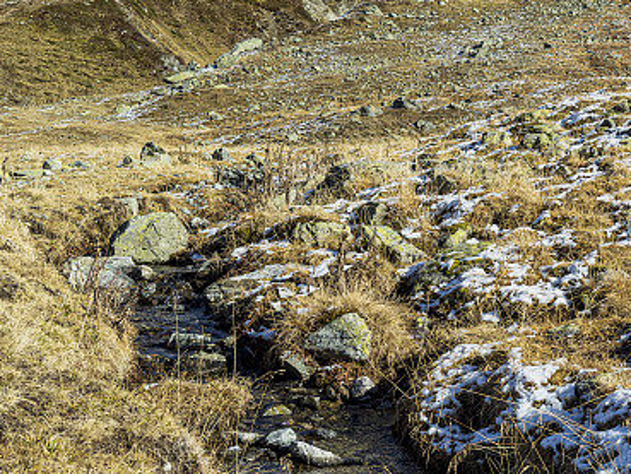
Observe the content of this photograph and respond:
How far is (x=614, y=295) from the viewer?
10208mm

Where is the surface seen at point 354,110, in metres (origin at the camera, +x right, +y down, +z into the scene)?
(2.30, -6.84, 34.57)

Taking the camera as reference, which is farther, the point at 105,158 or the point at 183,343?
the point at 105,158

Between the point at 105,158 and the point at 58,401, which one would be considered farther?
the point at 105,158

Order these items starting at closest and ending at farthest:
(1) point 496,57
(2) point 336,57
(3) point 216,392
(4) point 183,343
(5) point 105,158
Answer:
(3) point 216,392
(4) point 183,343
(5) point 105,158
(1) point 496,57
(2) point 336,57

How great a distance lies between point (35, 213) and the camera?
20.1 metres

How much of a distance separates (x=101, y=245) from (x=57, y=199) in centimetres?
381

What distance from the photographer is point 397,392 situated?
33.7 ft

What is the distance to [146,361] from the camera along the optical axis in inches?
459

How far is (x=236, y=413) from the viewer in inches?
388

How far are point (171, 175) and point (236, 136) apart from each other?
425 inches

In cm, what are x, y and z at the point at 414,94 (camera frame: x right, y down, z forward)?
(580, -816, 3602)

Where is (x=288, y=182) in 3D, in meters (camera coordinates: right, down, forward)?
(-0.72, -1.75, 20.85)

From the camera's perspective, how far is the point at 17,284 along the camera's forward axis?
12.7 metres

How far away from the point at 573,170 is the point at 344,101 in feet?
71.8

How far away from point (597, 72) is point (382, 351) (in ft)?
96.4

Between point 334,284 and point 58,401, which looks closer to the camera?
point 58,401

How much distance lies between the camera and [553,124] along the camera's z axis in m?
23.7

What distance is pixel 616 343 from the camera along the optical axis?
8.79 metres

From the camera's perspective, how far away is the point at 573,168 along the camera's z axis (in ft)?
56.0

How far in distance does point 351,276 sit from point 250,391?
3.59 meters

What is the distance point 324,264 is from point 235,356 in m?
3.31

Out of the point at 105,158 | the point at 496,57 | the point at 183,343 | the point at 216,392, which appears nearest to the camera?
the point at 216,392
